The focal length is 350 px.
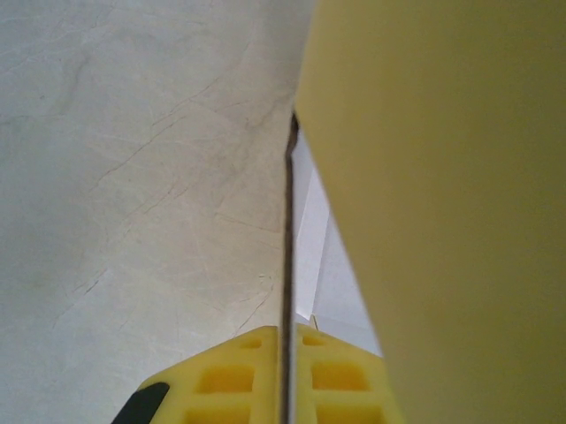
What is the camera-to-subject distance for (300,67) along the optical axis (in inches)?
9.74

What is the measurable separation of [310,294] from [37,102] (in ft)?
0.664

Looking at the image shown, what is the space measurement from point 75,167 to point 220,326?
126 millimetres

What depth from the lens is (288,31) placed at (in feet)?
0.825

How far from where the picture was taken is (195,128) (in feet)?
0.727

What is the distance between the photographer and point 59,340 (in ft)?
0.603

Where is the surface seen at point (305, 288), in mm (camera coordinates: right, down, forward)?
(18, 49, 228)

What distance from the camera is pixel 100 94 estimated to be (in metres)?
0.209

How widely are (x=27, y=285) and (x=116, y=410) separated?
8.2 centimetres

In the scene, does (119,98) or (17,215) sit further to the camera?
(119,98)

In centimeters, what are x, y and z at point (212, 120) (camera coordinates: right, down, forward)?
(-4.2, -6.0, 22.6)

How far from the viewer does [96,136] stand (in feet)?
0.673

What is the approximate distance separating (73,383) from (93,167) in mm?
119

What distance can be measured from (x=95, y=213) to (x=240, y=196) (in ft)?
0.279

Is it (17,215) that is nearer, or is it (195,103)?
(17,215)

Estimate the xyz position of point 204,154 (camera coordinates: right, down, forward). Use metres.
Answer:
(-0.046, -0.037, 0.221)

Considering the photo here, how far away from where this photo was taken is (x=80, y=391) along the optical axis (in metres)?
0.183

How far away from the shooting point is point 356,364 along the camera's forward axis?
6.8 cm

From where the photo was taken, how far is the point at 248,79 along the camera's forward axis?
23.7 cm

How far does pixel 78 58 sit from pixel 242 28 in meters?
0.108

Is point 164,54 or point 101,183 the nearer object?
point 101,183
